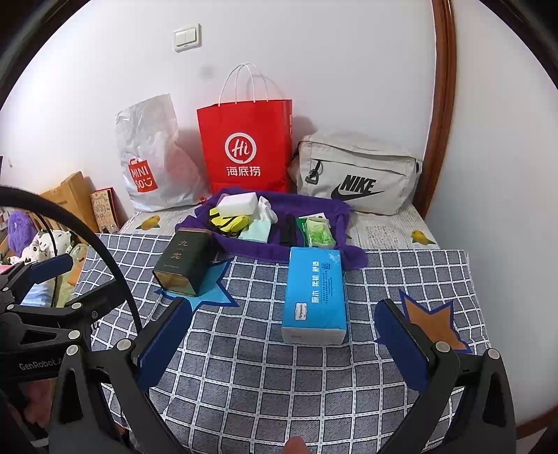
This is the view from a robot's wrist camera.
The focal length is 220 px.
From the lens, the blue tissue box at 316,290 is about 12 inches away.
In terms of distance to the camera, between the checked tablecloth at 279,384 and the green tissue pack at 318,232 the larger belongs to the green tissue pack.
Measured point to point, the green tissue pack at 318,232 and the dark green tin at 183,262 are 10 inches apart.
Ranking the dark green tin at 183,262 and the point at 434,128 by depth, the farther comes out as the point at 434,128.
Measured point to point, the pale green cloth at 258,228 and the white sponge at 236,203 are 3 inches apart.
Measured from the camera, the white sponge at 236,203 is 18 inches away.
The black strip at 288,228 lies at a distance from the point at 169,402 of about 17 inches.
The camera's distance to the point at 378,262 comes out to 16 inches.
